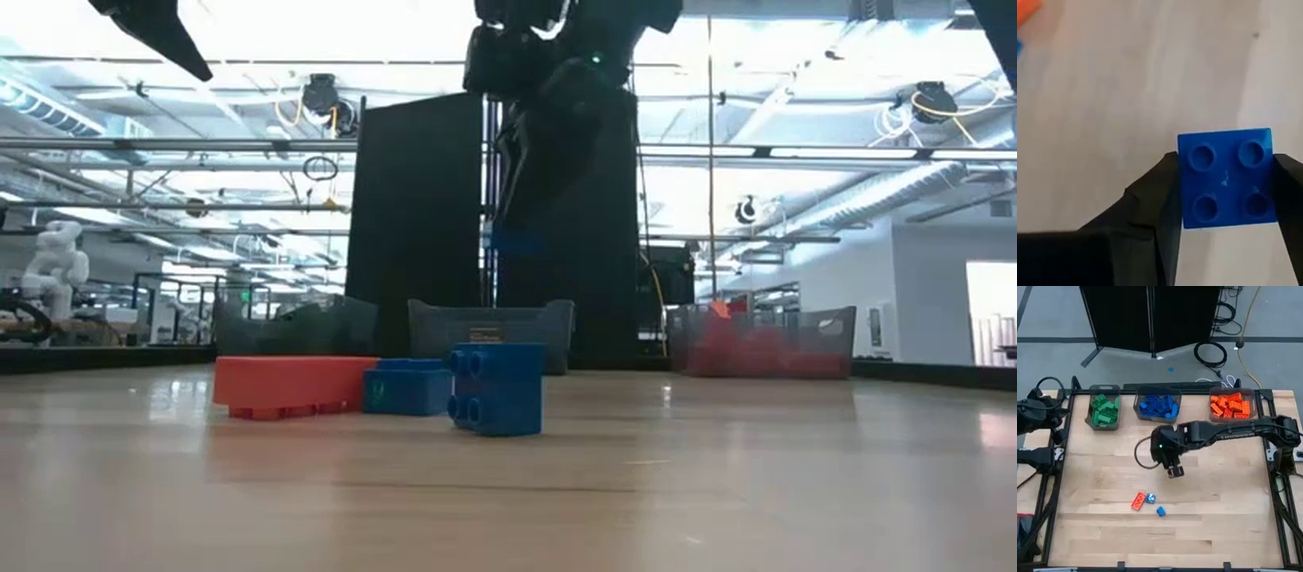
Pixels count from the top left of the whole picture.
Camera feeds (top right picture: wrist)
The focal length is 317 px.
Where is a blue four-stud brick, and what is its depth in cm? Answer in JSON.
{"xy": [1226, 180], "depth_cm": 10.0}
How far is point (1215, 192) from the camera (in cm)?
9.9
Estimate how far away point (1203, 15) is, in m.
0.241
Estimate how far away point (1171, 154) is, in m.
0.105
